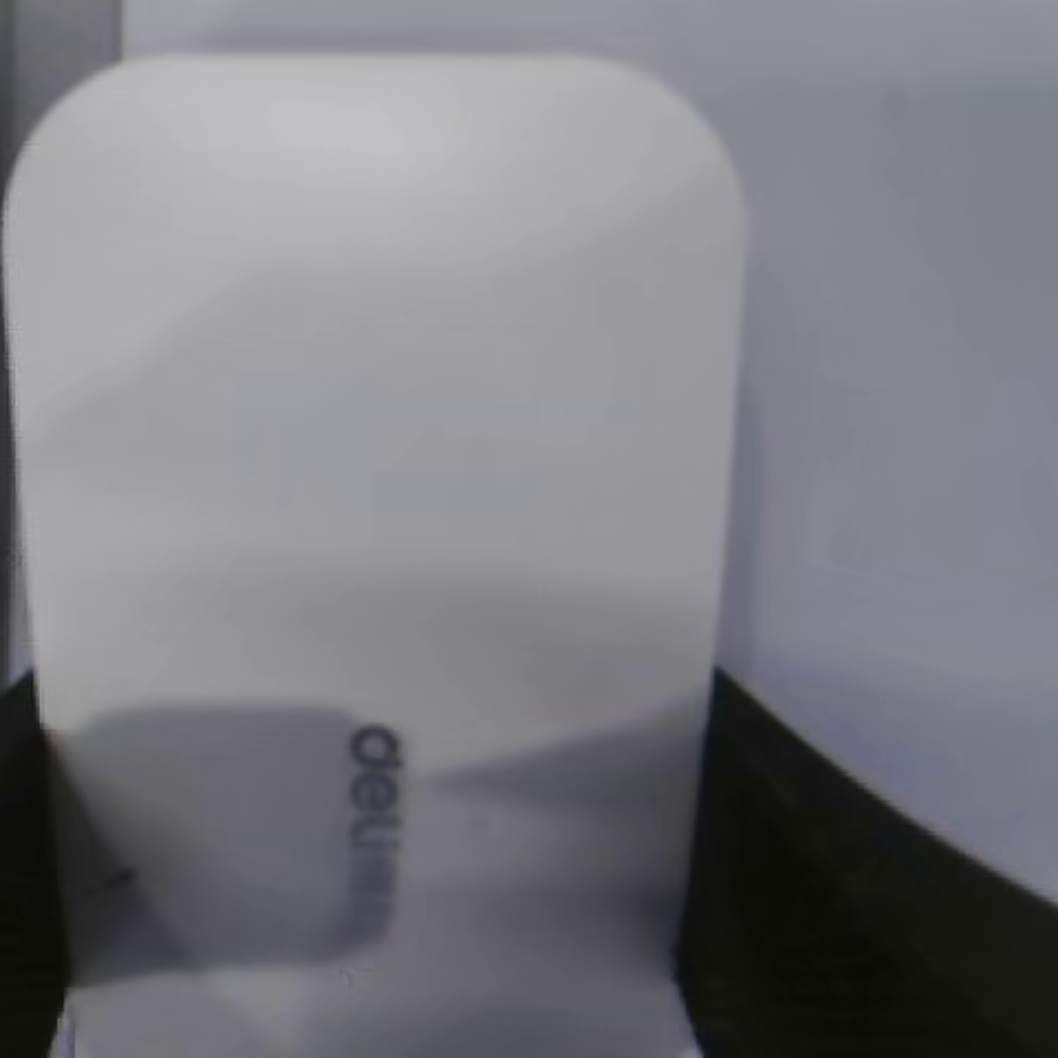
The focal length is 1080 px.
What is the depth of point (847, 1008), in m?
0.075
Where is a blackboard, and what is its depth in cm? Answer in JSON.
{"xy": [904, 331], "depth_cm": 13.1}
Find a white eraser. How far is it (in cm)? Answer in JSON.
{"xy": [375, 397], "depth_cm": 8.9}
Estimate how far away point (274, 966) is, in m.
0.104
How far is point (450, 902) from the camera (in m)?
0.102
